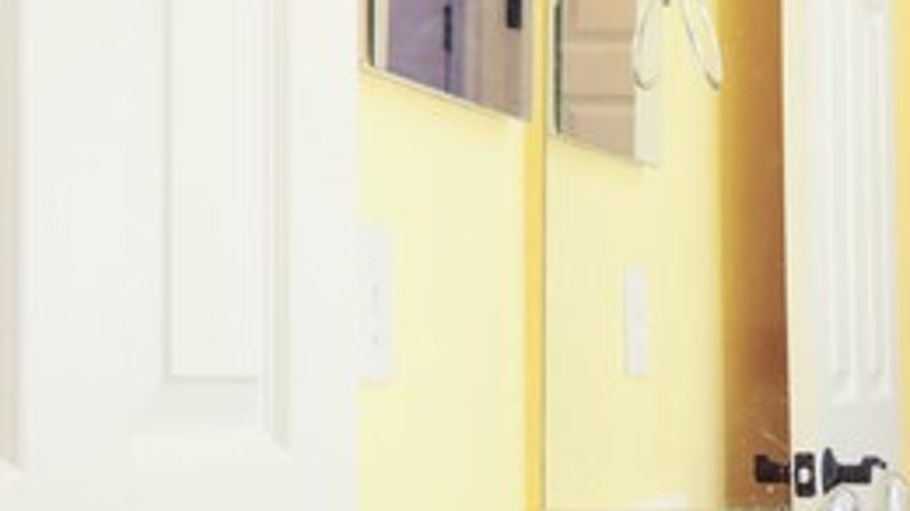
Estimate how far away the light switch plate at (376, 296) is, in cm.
271.5
